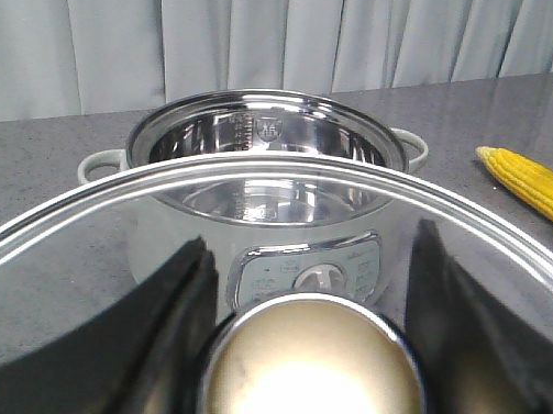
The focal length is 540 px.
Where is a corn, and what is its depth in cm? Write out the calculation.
Pixel: (539, 186)
Endpoints: (525, 201), (548, 169)
Span in pixels = √((548 − 525)² + (201 − 169)²) = 39 px
Physical span ≈ 4.8 cm
Distance from the camera = focal length × physical span ÷ span in pixels = 540 × 4.8 ÷ 39 = 66.5 cm
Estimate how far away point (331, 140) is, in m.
0.55
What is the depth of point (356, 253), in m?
0.36
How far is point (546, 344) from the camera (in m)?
0.08
